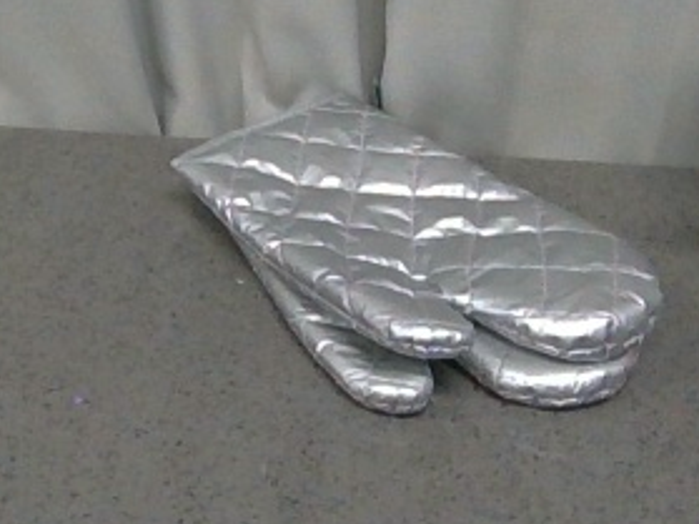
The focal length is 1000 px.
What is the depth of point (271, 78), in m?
0.671
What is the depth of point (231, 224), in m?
0.568
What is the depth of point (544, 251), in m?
0.527
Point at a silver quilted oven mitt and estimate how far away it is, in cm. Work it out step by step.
Pixel: (384, 226)
Edges: (215, 141), (629, 361)
Size in the image = √((629 − 215)² + (361 − 141)²) = 469 px
Physical size ≈ 26.9 cm
Depth = focal length × physical size ÷ size in the image = 1000 × 26.9 ÷ 469 = 57.4 cm
